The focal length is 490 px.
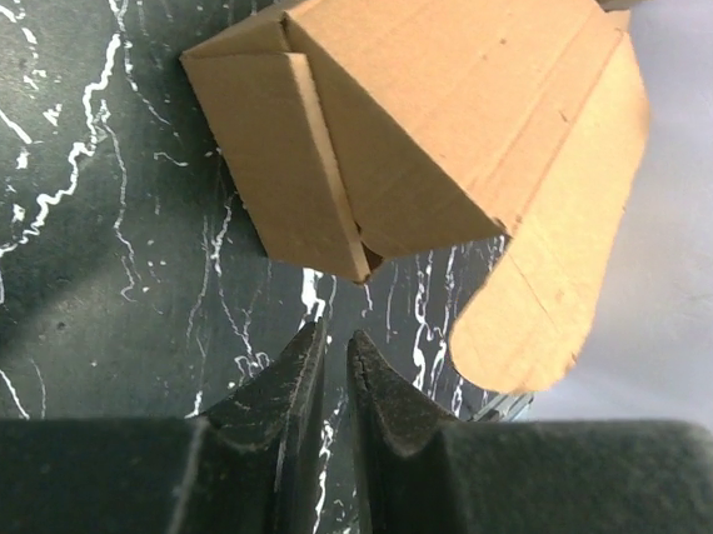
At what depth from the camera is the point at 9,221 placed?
5.14 inches

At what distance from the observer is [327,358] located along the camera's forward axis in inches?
10.86

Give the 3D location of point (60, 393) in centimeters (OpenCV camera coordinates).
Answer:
(-9.4, 4.0, 15.1)

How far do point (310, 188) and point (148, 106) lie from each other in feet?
0.195

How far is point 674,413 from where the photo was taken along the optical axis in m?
0.674

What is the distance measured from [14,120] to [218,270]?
3.47 inches

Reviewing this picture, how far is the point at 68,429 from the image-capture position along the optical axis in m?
0.032

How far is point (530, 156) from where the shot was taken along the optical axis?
6.67 inches

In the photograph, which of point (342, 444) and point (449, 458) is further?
point (342, 444)

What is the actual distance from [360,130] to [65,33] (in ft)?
0.287

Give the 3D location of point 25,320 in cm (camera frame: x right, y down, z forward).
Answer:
(-9.7, 1.6, 13.8)

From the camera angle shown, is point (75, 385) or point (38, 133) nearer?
point (38, 133)

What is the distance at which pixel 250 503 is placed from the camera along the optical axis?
0.170ft

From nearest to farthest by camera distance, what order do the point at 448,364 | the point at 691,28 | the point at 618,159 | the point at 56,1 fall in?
the point at 56,1, the point at 618,159, the point at 448,364, the point at 691,28

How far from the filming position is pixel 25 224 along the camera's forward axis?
5.28 inches

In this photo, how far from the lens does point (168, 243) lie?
0.175 meters

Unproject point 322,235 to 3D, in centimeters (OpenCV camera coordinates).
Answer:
(-1.3, -1.2, 18.6)

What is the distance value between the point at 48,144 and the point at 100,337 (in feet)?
0.206

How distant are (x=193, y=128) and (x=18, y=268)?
7.4cm

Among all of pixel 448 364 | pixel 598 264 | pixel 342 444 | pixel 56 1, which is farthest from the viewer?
pixel 448 364

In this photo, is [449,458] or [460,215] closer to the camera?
[449,458]

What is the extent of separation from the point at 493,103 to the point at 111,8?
125 millimetres

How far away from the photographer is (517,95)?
0.180 meters
